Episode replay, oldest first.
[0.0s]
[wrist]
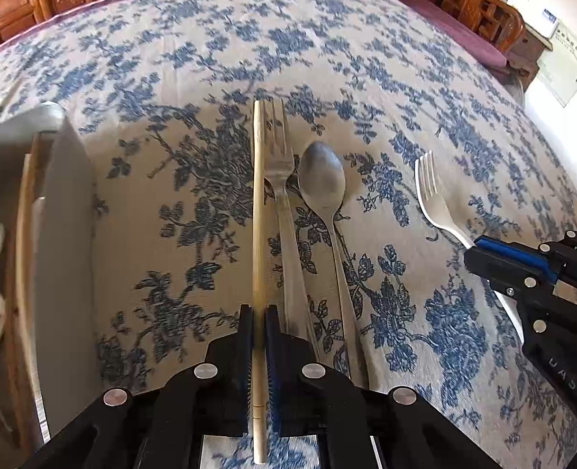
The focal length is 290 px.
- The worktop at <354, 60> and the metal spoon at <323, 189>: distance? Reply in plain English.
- About 7.4 inches, straight-line.
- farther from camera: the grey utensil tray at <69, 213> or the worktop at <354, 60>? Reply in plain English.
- The worktop, I'd say.
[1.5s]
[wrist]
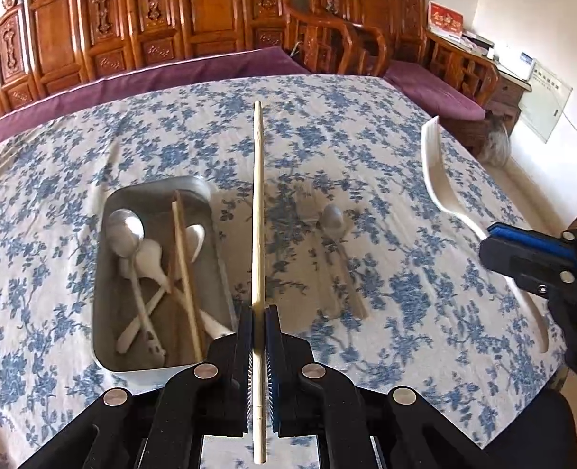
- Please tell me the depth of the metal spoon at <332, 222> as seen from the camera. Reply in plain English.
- 13.4 inches or so.
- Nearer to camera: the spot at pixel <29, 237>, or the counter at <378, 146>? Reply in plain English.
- I'd say the spot at pixel <29, 237>.
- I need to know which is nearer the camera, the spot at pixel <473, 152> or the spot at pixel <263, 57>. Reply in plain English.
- That would be the spot at pixel <263, 57>.
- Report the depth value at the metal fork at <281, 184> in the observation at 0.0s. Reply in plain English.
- That's 6.8 inches.
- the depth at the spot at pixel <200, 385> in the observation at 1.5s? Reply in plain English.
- Around 2.8 inches.
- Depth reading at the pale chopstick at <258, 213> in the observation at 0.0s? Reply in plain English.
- Estimated at 5.6 inches.
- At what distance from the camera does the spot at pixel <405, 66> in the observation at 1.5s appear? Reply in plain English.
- It's about 46.5 inches away.
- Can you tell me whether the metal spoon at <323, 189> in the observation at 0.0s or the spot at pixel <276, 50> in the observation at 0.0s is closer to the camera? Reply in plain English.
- The nearer one is the metal spoon at <323, 189> in the observation at 0.0s.
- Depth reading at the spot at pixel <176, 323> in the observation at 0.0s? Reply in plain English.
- It's roughly 5.1 inches from the lens.
